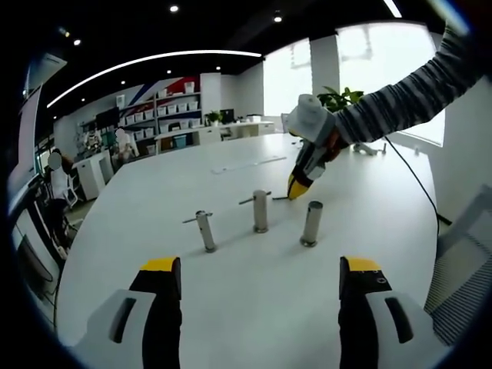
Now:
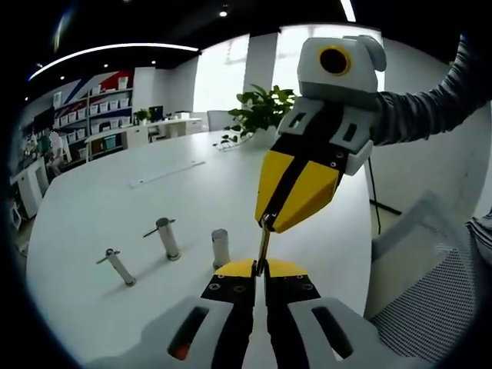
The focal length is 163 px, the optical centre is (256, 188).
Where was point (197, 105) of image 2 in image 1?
[267, 109]
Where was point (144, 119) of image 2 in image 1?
[215, 121]
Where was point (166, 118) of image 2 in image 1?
[238, 120]
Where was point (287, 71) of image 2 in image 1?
[353, 73]
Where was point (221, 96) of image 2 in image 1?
[291, 99]
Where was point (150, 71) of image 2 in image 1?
[216, 76]
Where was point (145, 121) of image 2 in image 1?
[217, 122]
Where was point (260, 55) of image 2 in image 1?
[323, 59]
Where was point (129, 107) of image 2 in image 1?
[198, 109]
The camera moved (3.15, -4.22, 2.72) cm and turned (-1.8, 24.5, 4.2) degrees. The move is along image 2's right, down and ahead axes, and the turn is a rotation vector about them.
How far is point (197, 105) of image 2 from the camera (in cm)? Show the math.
In image 1: (267, 109)
Lens distortion: too large to triangulate
Depth: about 380.0 cm
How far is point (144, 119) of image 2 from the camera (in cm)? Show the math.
In image 1: (215, 121)
Lens distortion: too large to triangulate
Depth: about 242.0 cm
